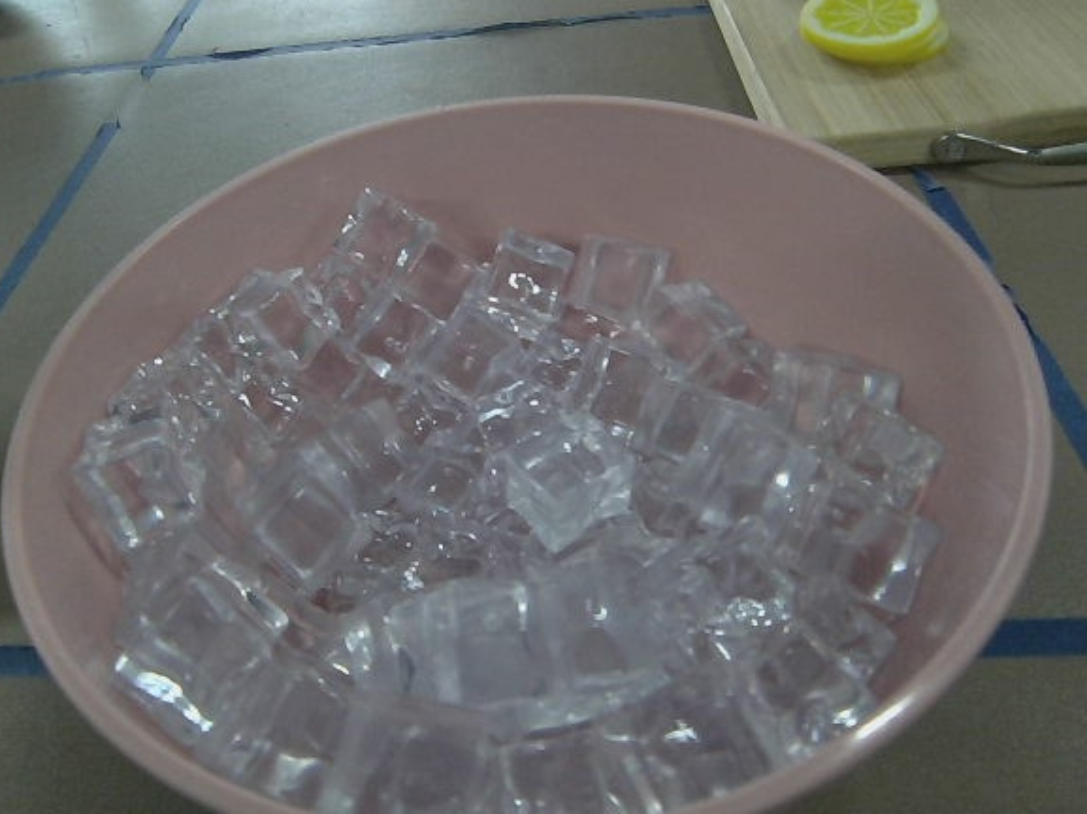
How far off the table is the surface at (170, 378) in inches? around 3.2 in
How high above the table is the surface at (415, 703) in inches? around 3.1 in
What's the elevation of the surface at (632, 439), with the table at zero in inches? around 2.0 in
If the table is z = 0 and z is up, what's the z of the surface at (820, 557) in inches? around 2.2 in
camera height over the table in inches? around 8.7 in
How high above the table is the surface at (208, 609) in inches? around 3.0 in
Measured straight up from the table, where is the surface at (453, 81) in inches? around 0.0 in
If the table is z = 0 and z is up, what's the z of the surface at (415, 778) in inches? around 2.9 in
